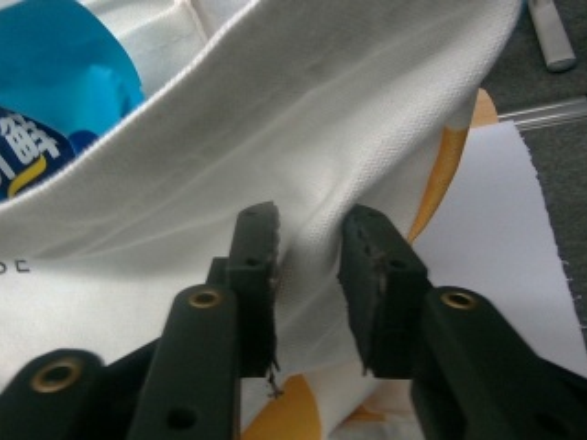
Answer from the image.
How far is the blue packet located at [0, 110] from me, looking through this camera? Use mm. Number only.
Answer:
170
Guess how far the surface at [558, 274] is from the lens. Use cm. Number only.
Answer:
25.2
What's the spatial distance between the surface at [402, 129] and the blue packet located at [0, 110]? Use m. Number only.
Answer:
0.174
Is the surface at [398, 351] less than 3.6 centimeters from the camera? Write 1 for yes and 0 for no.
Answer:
0
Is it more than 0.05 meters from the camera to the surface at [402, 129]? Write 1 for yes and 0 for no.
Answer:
1
